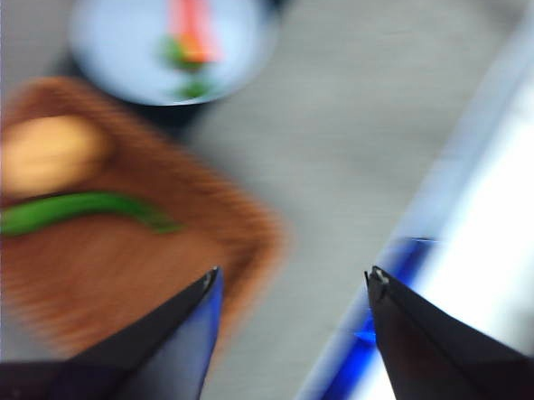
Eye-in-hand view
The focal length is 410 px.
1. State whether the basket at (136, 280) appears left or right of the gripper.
Hmm, left.
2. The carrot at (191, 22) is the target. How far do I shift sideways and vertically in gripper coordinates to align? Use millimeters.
The gripper should go 123mm to the left and 96mm up.
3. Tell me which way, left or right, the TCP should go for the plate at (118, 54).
Easy: left.
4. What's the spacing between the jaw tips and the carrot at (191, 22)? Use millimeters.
approx 439mm
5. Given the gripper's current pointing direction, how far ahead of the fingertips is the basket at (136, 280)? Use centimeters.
About 23.0cm, forward only.
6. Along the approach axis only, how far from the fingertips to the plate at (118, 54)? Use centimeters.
Looks like 37.7cm.
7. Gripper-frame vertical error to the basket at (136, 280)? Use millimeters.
The up/down move of the end effector in its own frame that lines it up with the basket at (136, 280) is 142mm down.
